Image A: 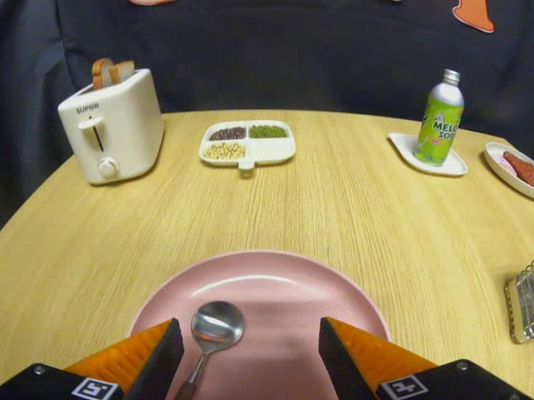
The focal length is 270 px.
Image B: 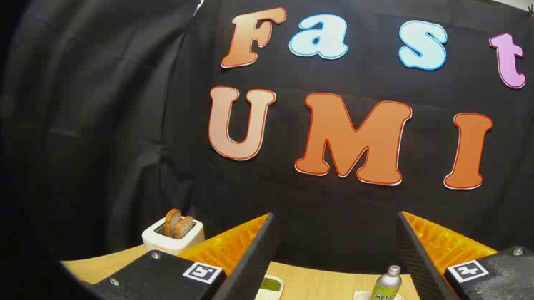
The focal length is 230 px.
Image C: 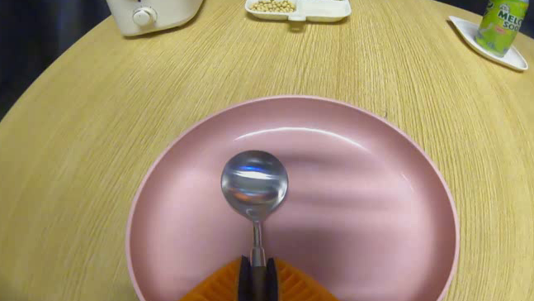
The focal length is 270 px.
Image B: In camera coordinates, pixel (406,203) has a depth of 26 inches.
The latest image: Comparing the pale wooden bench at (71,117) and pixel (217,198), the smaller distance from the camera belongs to pixel (217,198).
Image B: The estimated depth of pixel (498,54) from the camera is 18 inches.
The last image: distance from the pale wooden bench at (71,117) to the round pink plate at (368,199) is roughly 13 inches
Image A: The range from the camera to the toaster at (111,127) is 13 inches.
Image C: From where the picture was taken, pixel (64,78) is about 13 inches away.
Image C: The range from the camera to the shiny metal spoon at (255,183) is 7 inches.
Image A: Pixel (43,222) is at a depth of 13 inches.
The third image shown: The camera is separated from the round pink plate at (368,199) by 7 inches.
